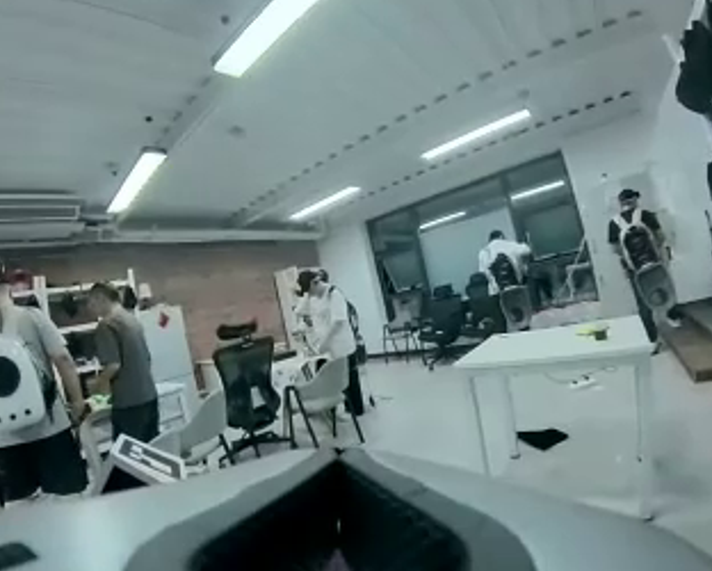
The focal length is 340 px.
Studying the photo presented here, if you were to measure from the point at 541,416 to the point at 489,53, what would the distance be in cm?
294.3

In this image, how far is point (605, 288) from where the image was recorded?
12.407 feet

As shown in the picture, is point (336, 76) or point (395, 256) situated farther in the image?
point (395, 256)

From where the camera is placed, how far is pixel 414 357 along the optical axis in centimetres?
482.8

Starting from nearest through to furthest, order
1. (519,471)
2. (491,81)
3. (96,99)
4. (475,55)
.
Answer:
(519,471)
(96,99)
(475,55)
(491,81)

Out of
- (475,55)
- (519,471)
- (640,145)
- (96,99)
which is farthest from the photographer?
(640,145)

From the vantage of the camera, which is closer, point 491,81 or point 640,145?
point 491,81

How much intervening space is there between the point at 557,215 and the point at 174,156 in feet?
15.622

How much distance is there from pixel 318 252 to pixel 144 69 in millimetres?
3913

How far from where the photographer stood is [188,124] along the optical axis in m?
2.378

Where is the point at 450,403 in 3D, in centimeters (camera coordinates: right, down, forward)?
(87.9, 108.9, 303.3)

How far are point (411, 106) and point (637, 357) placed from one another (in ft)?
9.866

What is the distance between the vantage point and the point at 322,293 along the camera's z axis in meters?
3.146

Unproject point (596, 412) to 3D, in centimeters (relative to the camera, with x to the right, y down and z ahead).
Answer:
(170.0, 89.2, 206.6)

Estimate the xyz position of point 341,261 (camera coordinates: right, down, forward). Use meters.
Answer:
(-0.219, -0.357, 5.056)

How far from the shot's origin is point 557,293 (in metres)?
4.463

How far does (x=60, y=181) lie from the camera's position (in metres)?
2.717

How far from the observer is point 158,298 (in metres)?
4.074

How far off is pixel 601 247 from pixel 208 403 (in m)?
4.526

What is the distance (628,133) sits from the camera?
3.466 metres

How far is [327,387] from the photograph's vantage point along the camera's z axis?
2424mm

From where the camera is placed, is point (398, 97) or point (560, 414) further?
point (398, 97)

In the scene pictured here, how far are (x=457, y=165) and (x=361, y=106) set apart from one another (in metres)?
2.064
